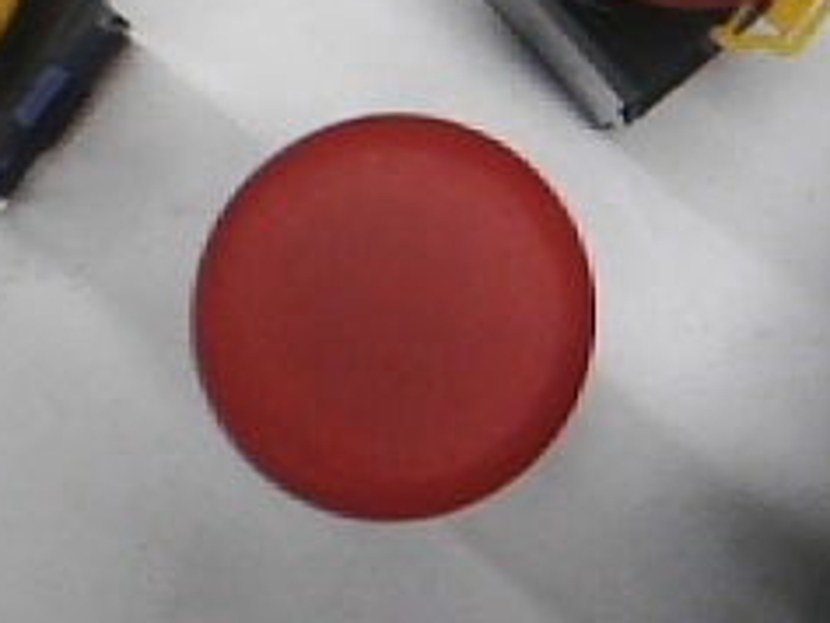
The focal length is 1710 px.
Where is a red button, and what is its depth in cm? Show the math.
Location: (397, 292)
Edge pixels: (253, 459), (535, 177)
Apparent span = sqrt((535 - 253)**2 + (459 - 177)**2) = 399 px
True span ~ 3.7 cm
Depth = focal length * true span / apparent span = 1710 * 3.7 / 399 = 15.9 cm
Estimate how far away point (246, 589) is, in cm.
22.9
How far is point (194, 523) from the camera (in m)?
0.229
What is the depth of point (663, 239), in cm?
23.9
